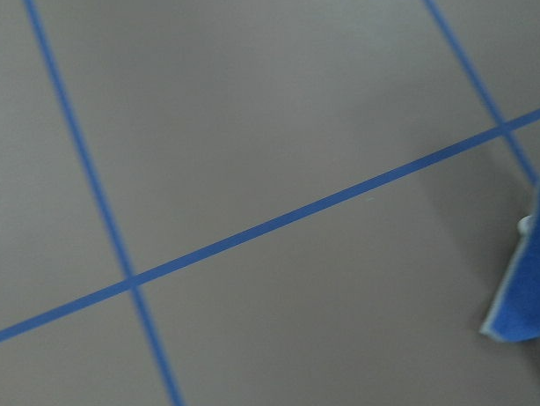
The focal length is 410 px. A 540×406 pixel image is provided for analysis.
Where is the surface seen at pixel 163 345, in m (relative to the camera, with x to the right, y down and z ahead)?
(-0.099, 0.133, 0.380)

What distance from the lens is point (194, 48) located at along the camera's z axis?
43.7cm

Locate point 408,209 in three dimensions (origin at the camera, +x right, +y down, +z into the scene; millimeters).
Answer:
(136, 6, 402)

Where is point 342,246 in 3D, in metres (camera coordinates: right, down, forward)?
(0.070, 0.042, 0.396)

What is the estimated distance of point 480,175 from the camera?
1.337ft

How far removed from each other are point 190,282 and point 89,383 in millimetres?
128

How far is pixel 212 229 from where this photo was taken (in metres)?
0.400

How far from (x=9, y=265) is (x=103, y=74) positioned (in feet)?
0.702

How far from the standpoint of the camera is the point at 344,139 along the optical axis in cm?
41.6

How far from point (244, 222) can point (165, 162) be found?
101 mm

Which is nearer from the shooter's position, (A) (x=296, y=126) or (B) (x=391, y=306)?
(B) (x=391, y=306)

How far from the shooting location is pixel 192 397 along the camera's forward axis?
372 mm

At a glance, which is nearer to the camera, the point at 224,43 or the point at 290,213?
the point at 290,213

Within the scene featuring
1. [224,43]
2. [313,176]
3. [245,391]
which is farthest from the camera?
[224,43]

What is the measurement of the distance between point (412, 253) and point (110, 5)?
0.412 m

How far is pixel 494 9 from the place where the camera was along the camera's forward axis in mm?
442

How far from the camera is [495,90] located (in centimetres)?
42.4

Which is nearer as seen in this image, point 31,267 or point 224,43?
point 31,267

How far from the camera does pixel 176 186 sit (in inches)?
16.09

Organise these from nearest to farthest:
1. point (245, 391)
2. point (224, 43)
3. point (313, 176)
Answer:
point (245, 391)
point (313, 176)
point (224, 43)

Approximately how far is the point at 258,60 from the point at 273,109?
0.190 feet

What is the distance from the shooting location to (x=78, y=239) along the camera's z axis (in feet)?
1.311

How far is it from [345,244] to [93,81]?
310 millimetres
